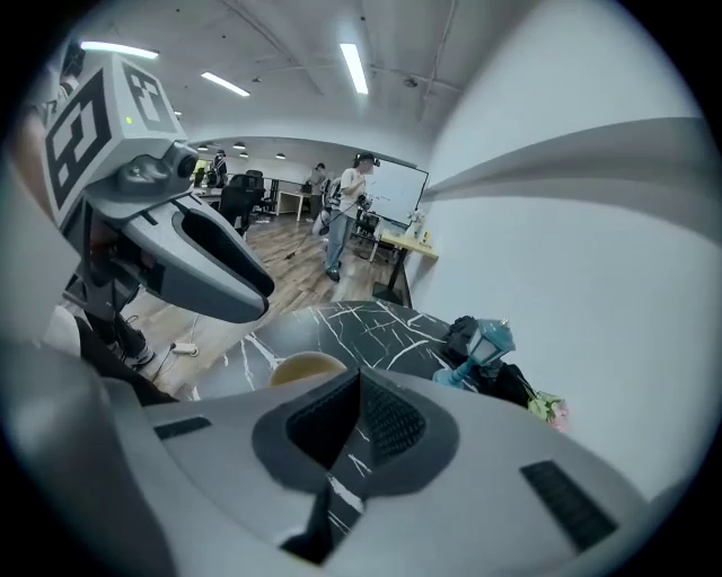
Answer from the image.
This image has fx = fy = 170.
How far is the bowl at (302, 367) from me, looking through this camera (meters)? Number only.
0.249
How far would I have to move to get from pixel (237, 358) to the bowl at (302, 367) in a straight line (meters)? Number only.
0.122
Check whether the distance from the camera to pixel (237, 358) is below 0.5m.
yes
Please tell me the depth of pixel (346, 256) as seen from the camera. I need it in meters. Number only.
2.848
